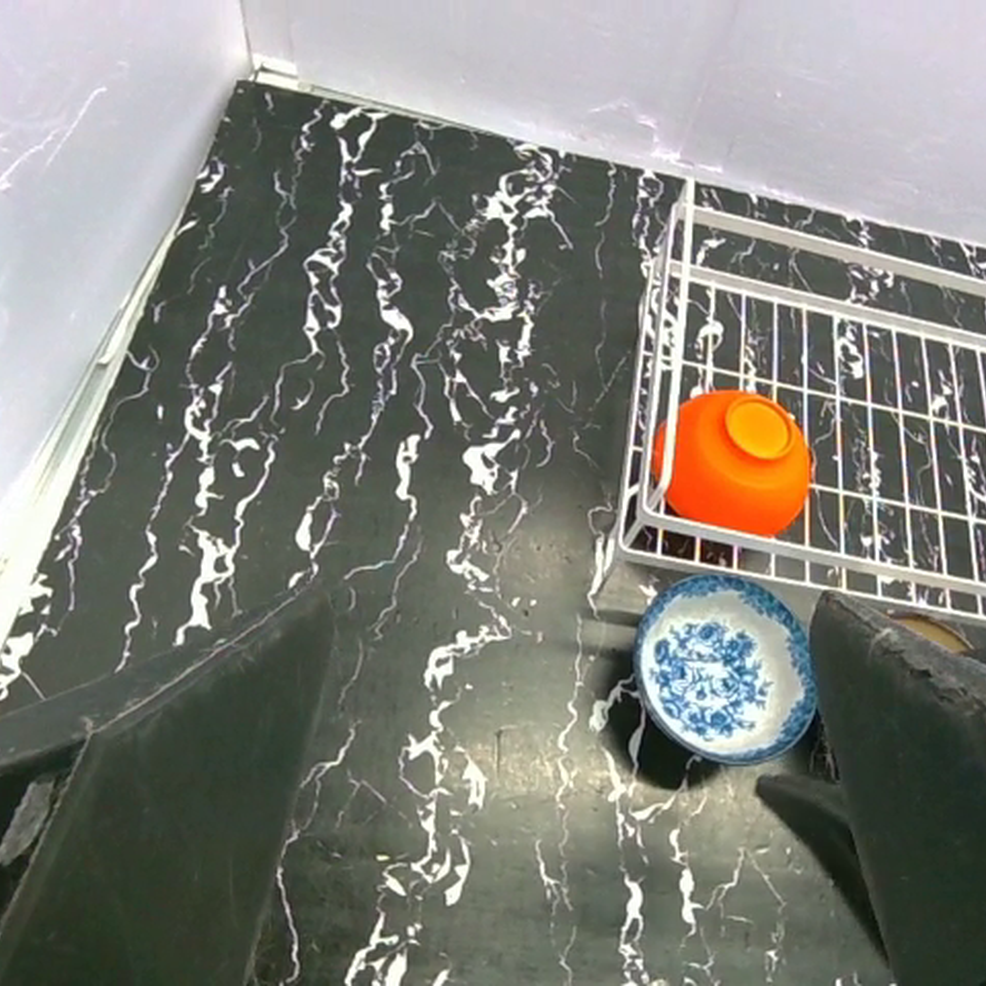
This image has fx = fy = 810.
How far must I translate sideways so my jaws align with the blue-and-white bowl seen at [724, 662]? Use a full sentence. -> I need to move sideways to line up with the blue-and-white bowl, and the move is 9.7cm to the right.
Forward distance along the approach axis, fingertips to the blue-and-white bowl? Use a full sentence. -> The forward offset of the blue-and-white bowl from the gripper's fingertips along the gripper's axis is 18.1cm.
